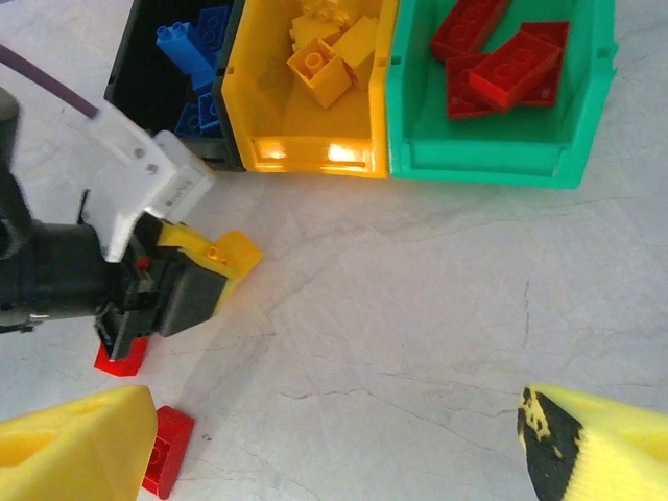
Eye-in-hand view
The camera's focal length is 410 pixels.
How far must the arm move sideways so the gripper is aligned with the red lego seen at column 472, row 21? Right: 104 mm
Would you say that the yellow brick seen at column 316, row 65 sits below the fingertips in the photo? No
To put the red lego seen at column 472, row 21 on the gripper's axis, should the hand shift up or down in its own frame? Up
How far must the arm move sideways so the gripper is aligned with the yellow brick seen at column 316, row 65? Left: 13 mm
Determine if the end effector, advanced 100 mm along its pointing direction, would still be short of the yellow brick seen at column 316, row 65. Yes
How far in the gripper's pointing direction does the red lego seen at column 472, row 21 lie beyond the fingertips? Roughly 281 mm
